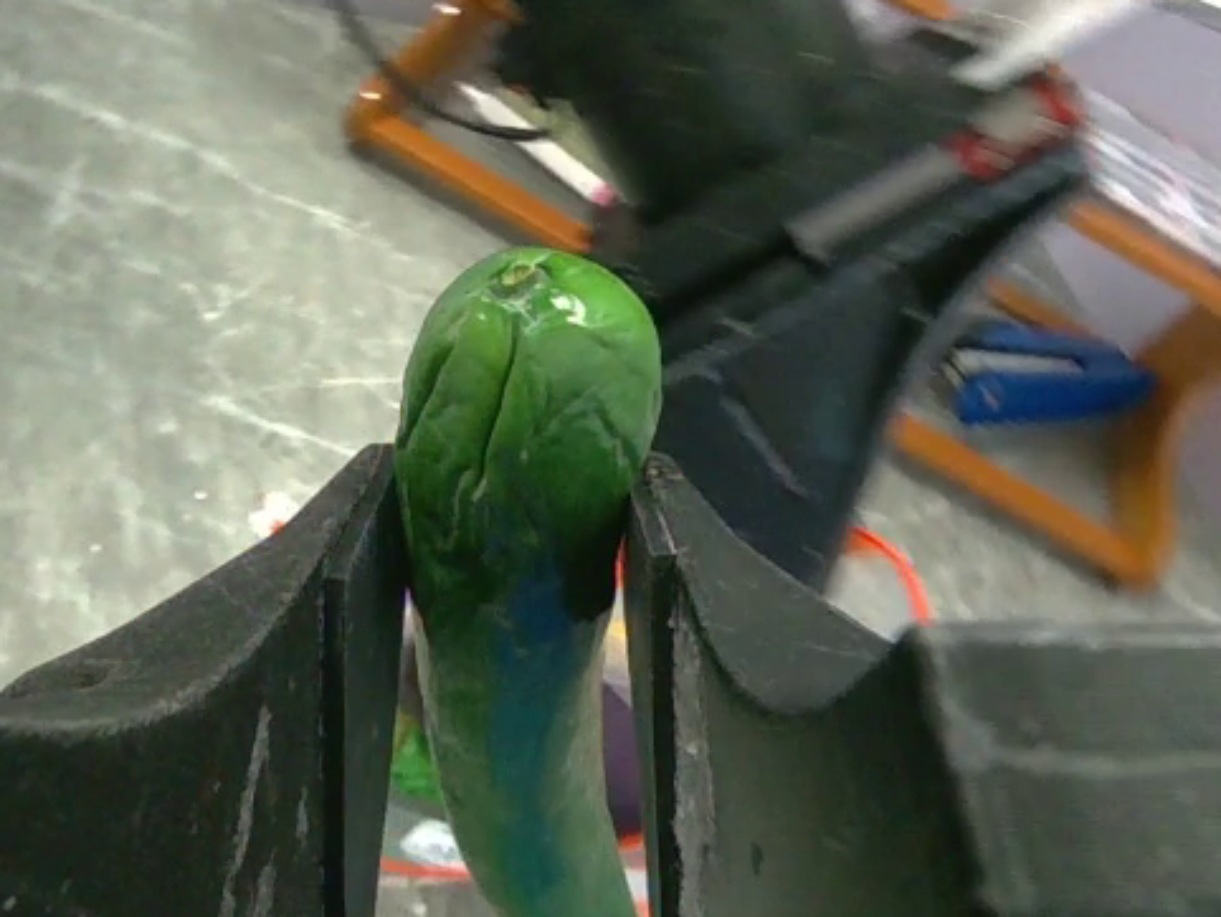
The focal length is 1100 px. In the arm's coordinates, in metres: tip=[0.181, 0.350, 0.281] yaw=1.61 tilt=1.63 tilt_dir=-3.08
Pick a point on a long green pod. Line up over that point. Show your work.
Long green pod: at (530, 393)
Spot straight below the gripper: (519, 477)
Error right in the image ~ -0.010 m
Error up in the image ~ -0.014 m (measured in the arm's xy plane; from this camera angle, the point appears above the landing spot)
Image right, in the arm's axes = (cos(yaw), sin(yaw)) = (cos(1.61), sin(1.61)) = (-0.039, 0.999)
Image up, in the arm's axes = (-sin(yaw), cos(yaw)) = (-0.999, -0.039)
Move = error right * image right + error up * image up = -0.010 * (-0.039, 0.999) + (-0.014) * (-0.999, -0.039) = (0.014, -0.009) m
New position = tip + move = (0.181, 0.350) + (0.014, -0.009) = (0.195, 0.341) m
Length of the move = sqrt(0.014**2 + (-0.009)**2) = 0.017 m
Lined up before the move (within 0.02 m)? 0.017 < 0.02, so yes
